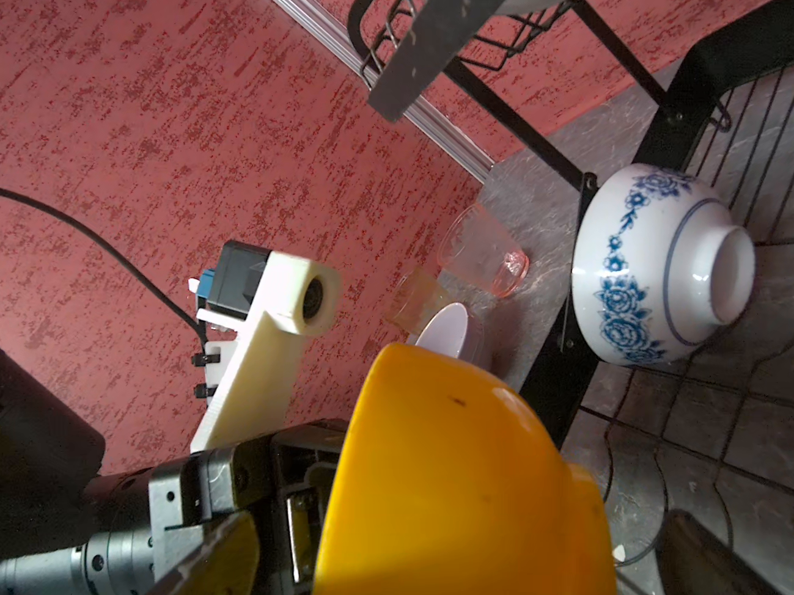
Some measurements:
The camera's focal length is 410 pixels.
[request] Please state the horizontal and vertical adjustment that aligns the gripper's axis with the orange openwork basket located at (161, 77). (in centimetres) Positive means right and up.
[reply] No orange openwork basket in view
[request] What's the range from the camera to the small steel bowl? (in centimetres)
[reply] No small steel bowl in view
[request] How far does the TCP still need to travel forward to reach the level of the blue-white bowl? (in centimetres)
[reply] 13.0
